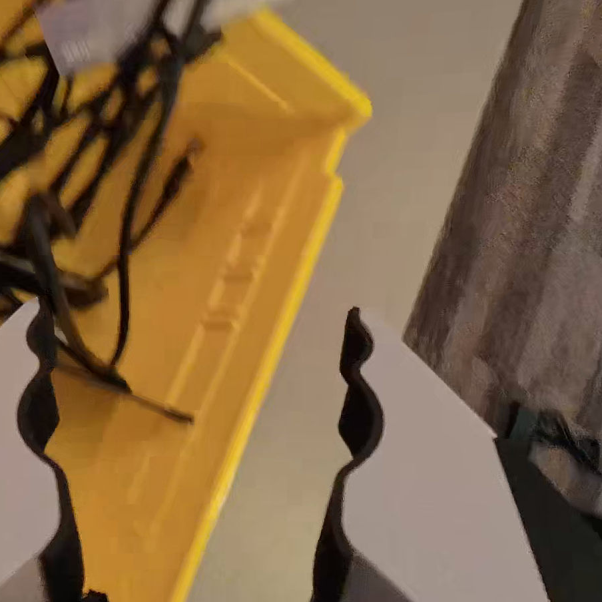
1. how far between the yellow bin seen at (x=280, y=272) and the grey hub seen at (x=92, y=28)
106mm
2. Which is closer to the camera if you compare the yellow bin seen at (x=280, y=272) and the surface at (x=485, y=453)?
The surface at (x=485, y=453)
3. How big is the depth gap between the surface at (x=499, y=269) and the surface at (x=168, y=230)?
1313mm
4. Let me check the distance from the surface at (x=246, y=12) to the surface at (x=142, y=454).
175mm
5. Estimate how far from the lens the grey hub seen at (x=92, y=28) is.
179mm
6. Along the viewing direction, how far away is the surface at (x=500, y=387)?
1582mm
7. Of the surface at (x=142, y=454) and the surface at (x=580, y=50), which is a longer way from the camera?
The surface at (x=580, y=50)
8. Give me the range from the camera to the surface at (x=246, y=12).
199mm
